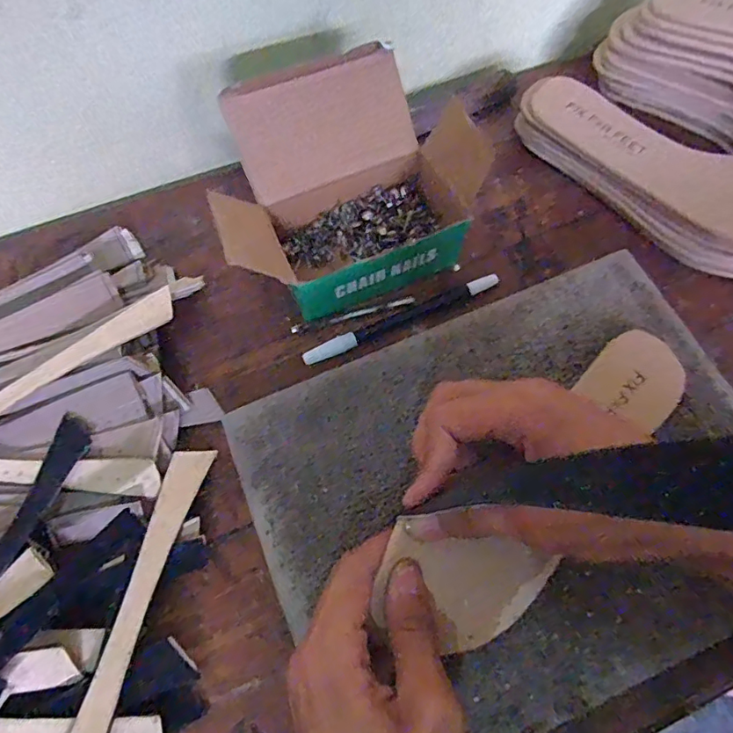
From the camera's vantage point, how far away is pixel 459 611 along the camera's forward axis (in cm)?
25.0

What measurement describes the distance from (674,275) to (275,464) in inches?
12.21

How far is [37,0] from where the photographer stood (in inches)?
11.49

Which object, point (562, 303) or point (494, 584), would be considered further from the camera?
point (562, 303)

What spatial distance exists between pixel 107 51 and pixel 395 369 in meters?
0.271

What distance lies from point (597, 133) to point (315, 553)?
349 mm

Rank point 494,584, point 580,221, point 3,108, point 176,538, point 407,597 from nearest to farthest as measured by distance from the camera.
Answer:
point 407,597 < point 494,584 < point 176,538 < point 3,108 < point 580,221

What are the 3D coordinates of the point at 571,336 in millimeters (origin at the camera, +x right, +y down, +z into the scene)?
(132, -20, 333)

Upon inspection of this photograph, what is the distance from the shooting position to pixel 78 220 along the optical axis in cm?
40.8

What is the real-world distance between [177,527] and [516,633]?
19.0cm

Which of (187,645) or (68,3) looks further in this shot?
(68,3)

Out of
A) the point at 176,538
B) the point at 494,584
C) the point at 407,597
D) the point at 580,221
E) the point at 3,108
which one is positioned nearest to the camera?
the point at 407,597

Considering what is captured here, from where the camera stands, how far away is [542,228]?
39.3 cm

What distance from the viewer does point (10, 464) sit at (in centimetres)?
30.0

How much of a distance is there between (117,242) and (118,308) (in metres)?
0.060

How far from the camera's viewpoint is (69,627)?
0.261 m

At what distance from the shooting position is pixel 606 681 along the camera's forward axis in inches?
10.10

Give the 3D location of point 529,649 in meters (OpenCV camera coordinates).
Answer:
(0.083, 0.143, 0.262)

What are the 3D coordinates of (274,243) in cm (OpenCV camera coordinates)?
(-5.9, -7.8, 32.9)

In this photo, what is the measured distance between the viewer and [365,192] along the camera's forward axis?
0.379 metres

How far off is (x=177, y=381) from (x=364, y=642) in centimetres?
20.4

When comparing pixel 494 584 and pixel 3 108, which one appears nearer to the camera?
pixel 494 584

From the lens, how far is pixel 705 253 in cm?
35.6
